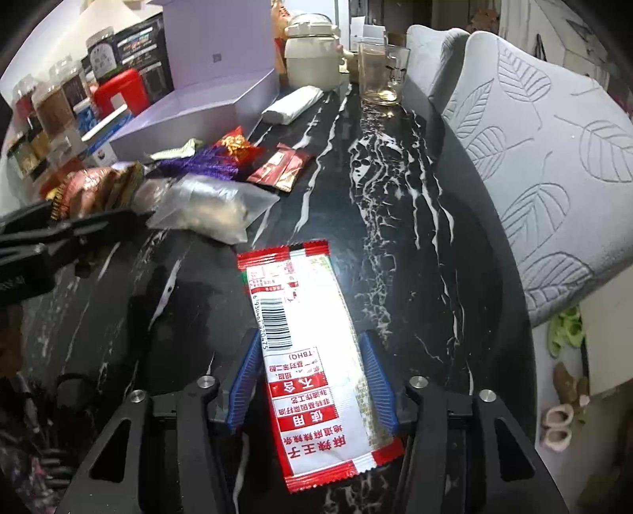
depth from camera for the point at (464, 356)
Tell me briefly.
About 11.9 cm.
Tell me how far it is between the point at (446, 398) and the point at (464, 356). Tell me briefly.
Best guess: 7.3 cm.
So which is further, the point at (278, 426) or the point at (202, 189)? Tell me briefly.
It would be the point at (202, 189).
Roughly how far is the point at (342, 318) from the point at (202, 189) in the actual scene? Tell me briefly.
About 13.4 cm, straight-line.
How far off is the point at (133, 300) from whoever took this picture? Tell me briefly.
Around 15.0 cm.
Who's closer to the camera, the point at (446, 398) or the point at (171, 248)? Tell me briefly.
The point at (446, 398), it seems.
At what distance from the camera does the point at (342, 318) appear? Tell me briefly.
Around 12.7 cm.
